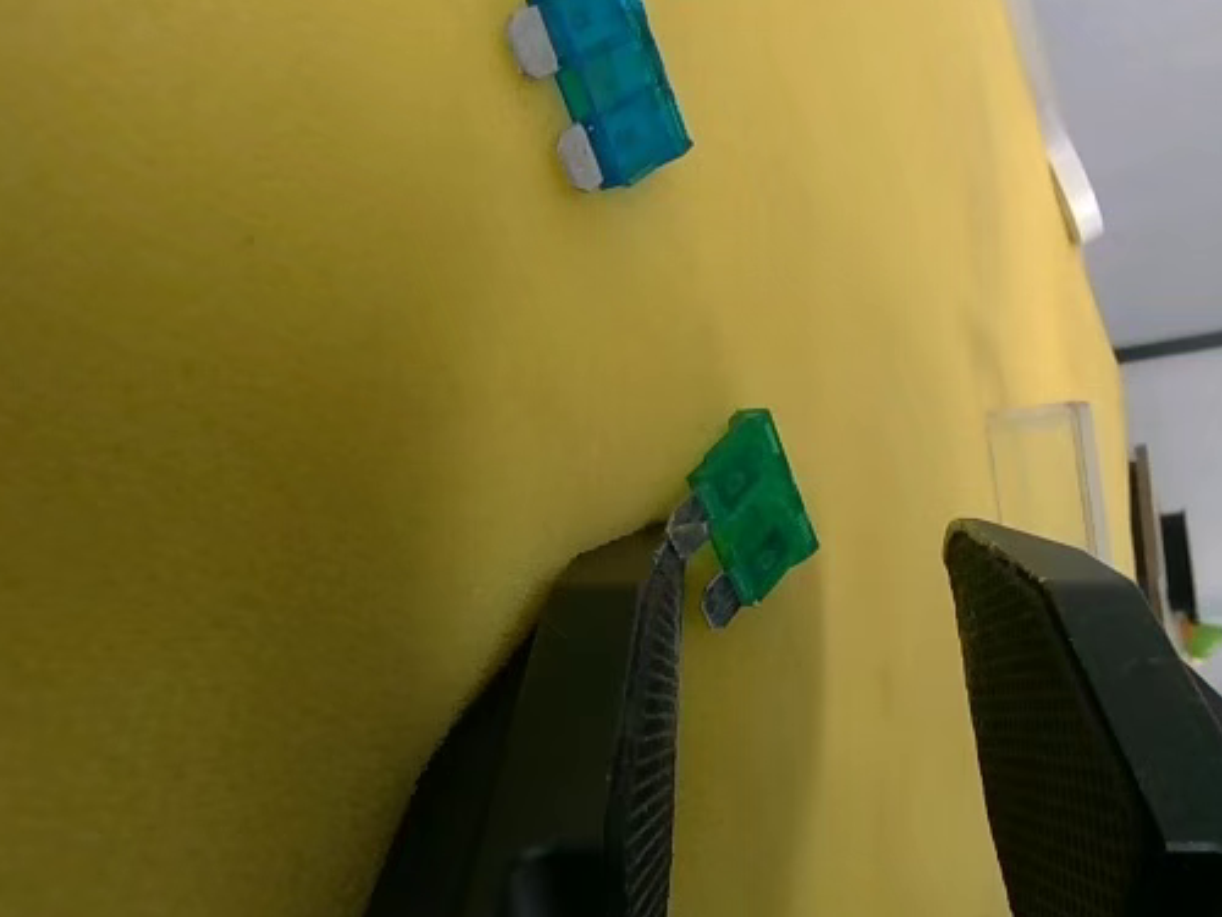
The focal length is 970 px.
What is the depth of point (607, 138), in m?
0.088
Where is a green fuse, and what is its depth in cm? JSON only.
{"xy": [753, 509], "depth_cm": 10.2}
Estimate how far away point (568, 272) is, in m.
0.084
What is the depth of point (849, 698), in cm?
12.4
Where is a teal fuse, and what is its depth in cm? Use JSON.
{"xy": [604, 74], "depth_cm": 8.7}
